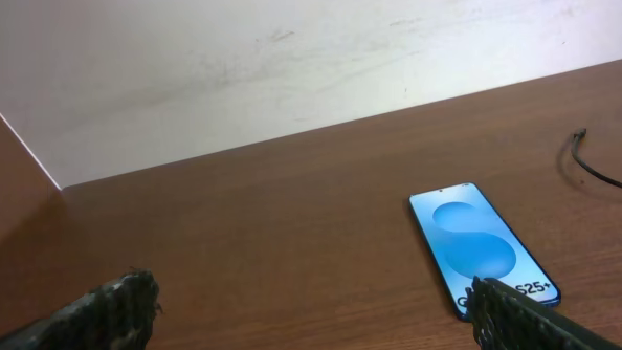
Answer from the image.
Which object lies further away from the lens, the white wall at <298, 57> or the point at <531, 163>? Farther: the white wall at <298, 57>
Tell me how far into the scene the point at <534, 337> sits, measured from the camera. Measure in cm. 7.1 centimeters or so.
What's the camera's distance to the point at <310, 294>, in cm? It's 31.3 centimeters away.
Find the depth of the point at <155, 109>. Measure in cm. The point at <155, 109> sits about 62.0 centimeters away.
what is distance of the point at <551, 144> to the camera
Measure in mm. I'd estimate 408 millimeters.
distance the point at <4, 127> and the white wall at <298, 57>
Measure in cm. Just about 55.7 centimeters.
